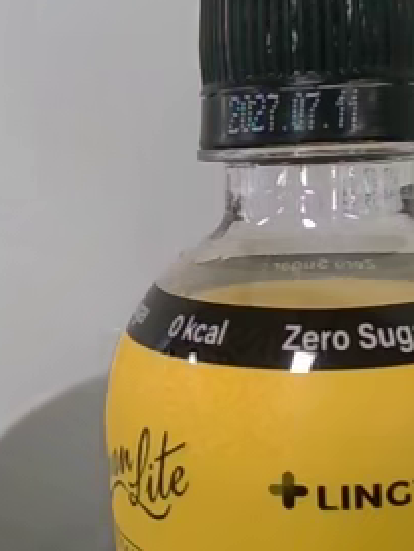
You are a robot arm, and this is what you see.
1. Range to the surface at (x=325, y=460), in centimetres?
11.7cm
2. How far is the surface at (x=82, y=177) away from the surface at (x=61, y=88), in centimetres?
4.4cm
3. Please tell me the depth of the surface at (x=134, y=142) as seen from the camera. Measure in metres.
0.369m
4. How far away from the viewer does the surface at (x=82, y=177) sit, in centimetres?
39.4cm
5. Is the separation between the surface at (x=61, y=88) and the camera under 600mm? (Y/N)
Y
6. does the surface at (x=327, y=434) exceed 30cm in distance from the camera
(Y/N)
N
